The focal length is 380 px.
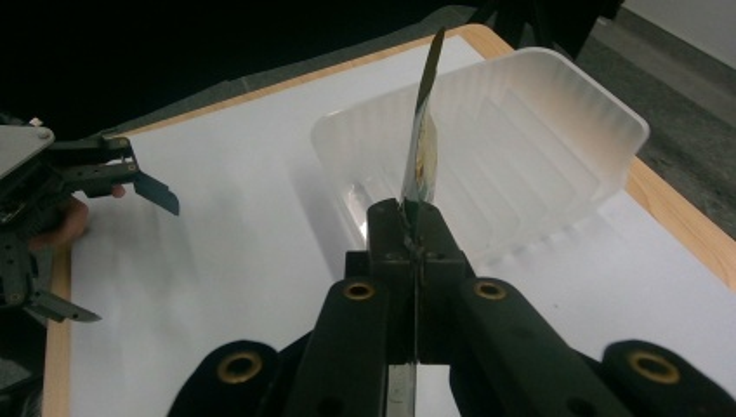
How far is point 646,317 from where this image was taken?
29.2 centimetres

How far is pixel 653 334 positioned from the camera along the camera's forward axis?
0.934ft

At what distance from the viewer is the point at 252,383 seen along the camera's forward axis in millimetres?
53

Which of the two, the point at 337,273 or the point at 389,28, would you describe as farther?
the point at 389,28

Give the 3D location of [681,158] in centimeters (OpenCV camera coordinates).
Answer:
(103.3, -16.2, 123.2)

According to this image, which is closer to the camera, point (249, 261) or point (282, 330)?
point (282, 330)

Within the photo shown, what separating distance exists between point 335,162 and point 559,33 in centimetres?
131.4

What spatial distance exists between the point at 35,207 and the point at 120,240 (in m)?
0.097

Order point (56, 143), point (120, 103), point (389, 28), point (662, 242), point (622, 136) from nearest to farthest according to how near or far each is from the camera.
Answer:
point (56, 143)
point (622, 136)
point (662, 242)
point (120, 103)
point (389, 28)

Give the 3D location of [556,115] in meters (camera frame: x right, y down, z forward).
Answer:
(0.176, -0.086, 0.351)

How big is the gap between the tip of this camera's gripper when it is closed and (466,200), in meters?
0.214

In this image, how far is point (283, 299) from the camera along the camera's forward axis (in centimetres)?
31.5

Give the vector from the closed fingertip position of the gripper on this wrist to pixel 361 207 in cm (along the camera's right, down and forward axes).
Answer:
(-1.4, -0.7, 22.7)

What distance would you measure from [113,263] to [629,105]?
1.636 m

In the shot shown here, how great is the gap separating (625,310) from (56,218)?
1.554 ft

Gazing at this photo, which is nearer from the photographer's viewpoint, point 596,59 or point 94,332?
point 94,332

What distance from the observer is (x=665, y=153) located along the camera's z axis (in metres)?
1.246

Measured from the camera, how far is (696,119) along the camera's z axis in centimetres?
132.2

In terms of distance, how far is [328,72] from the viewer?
1.671 ft

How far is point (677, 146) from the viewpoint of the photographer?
1.259 metres

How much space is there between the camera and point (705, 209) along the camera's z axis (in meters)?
1.126

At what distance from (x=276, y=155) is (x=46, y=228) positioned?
0.681 feet

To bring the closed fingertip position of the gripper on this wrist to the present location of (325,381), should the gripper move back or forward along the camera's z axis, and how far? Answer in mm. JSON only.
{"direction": "back", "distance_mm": 61}

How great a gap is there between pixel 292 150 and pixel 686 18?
5.808 feet

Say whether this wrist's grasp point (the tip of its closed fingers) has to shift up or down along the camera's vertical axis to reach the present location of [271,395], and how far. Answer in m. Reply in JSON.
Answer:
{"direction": "down", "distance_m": 0.020}

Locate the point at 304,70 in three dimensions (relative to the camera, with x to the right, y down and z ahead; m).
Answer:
(-0.226, -0.497, 1.361)

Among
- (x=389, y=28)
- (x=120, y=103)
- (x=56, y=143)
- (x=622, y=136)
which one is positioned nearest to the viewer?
(x=56, y=143)
